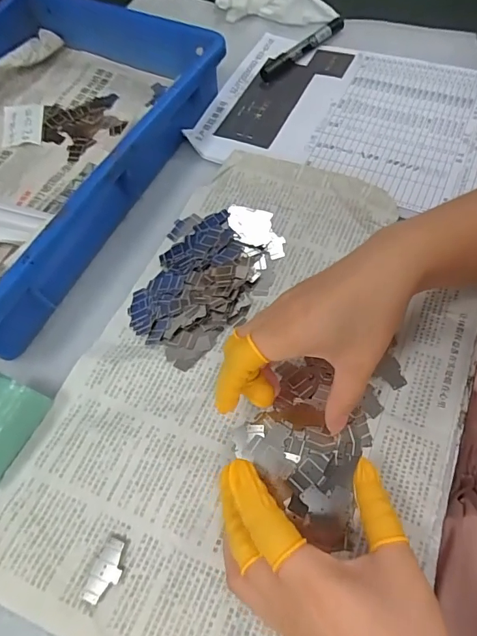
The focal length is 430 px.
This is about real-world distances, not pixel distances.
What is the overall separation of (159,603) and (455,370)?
24.1 cm

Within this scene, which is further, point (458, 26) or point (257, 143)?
point (458, 26)

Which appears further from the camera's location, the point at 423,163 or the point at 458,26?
the point at 458,26

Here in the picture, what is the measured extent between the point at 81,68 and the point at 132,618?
0.52 metres

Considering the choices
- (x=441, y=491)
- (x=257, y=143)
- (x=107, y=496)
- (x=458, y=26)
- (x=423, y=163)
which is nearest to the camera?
(x=441, y=491)

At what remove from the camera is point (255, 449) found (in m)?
0.29

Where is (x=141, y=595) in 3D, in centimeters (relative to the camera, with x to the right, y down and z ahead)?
(-5.5, 16.4, 26.3)

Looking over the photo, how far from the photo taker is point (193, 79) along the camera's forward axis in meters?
0.40

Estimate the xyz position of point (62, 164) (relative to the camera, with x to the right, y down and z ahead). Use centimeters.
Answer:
(-16.8, -15.0, 44.2)

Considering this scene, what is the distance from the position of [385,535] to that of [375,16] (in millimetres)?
559

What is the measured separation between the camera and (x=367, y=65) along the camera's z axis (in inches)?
17.90

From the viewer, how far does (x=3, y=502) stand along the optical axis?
0.982 ft

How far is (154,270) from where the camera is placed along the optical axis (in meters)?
0.38

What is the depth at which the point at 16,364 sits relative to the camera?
0.35 meters

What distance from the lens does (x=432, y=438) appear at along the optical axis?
0.28 meters

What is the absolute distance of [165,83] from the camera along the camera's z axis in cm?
48.1

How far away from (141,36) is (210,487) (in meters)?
0.45

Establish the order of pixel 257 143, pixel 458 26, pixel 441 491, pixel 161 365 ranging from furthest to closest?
1. pixel 458 26
2. pixel 257 143
3. pixel 161 365
4. pixel 441 491

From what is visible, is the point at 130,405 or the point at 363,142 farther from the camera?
the point at 363,142

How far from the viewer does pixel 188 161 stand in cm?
42.7

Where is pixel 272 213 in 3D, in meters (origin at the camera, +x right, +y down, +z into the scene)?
(0.032, -0.094, 0.384)

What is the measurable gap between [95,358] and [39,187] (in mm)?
197

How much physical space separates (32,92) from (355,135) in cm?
35.1
